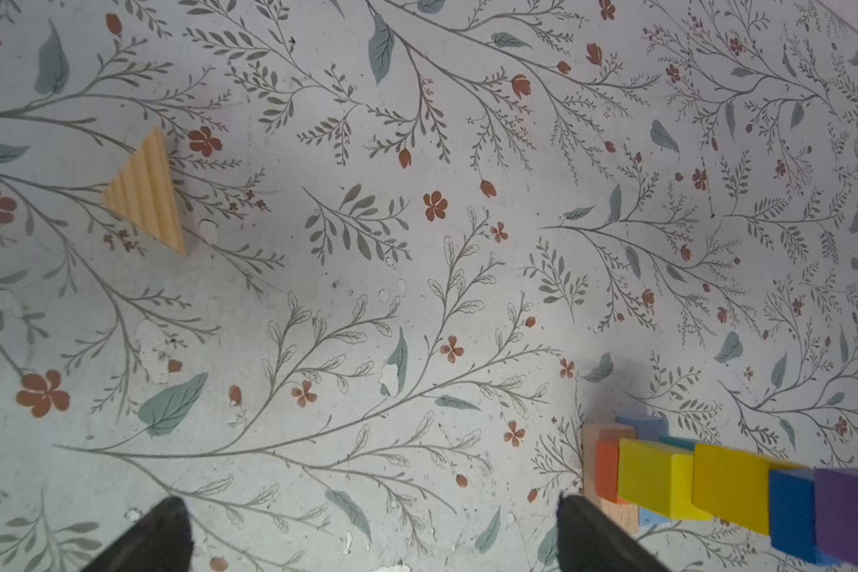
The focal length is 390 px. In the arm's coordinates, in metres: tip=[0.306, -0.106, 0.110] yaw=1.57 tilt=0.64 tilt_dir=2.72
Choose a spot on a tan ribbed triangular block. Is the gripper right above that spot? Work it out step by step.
Tan ribbed triangular block: pixel (138, 195)
Going straight down, the gripper lands at: (310, 428)
Error right in the image ≈ -0.078 m
Error up in the image ≈ 0.100 m
Image right, in the arm's axes = (cos(yaw), sin(yaw)) = (cos(1.57), sin(1.57)) = (0.001, 1.000)
Image up, in the arm's axes = (-sin(yaw), cos(yaw)) = (-1.000, 0.001)
Move = error right * image right + error up * image up = -0.078 * (0.001, 1.000) + 0.100 * (-1.000, 0.001) = (-0.100, -0.078) m
Goal = tip + move = (0.306, -0.106) + (-0.100, -0.078) = (0.206, -0.184) m
Length of the move = sqrt((-0.100)^2 + (-0.078)^2) = 0.127 m
Lined up (within 0.02 m)? 0.127 >= 0.02, so no
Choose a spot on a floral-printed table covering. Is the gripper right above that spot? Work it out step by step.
Floral-printed table covering: pixel (555, 190)
Going straight down, the gripper lands at: (310, 428)
Error right in the image ≈ 0.161 m
Error up in the image ≈ 0.135 m
Image right, in the arm's axes = (cos(yaw), sin(yaw)) = (cos(1.57), sin(1.57)) = (0.001, 1.000)
Image up, in the arm's axes = (-sin(yaw), cos(yaw)) = (-1.000, 0.001)
Move = error right * image right + error up * image up = 0.161 * (0.001, 1.000) + 0.135 * (-1.000, 0.001) = (-0.135, 0.161) m
Goal = tip + move = (0.306, -0.106) + (-0.135, 0.161) = (0.171, 0.055) m
Length of the move = sqrt((-0.135)^2 + 0.161^2) = 0.210 m
Lined up (within 0.02 m)? 0.210 >= 0.02, so no
